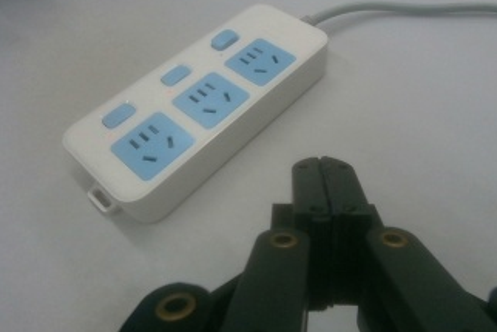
[request] Actual length of the power strip, please. (in millimetres)
[reply] 176 millimetres.
[request] How far does the power strip lie from the point of view of this shot in millimetres?
[reply] 192 millimetres.
